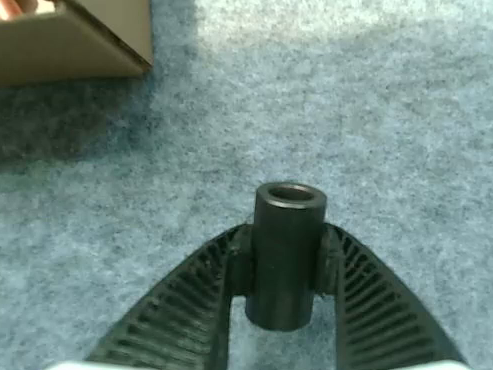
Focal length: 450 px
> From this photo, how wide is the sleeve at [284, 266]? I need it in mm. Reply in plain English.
Side to side, the width of the sleeve at [284, 266] is about 18 mm.
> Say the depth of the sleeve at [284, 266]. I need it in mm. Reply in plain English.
From the lens, the sleeve at [284, 266] is about 114 mm away.
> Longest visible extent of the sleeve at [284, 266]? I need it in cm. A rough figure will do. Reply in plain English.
The estimate for the length of the sleeve at [284, 266] is 4 cm.
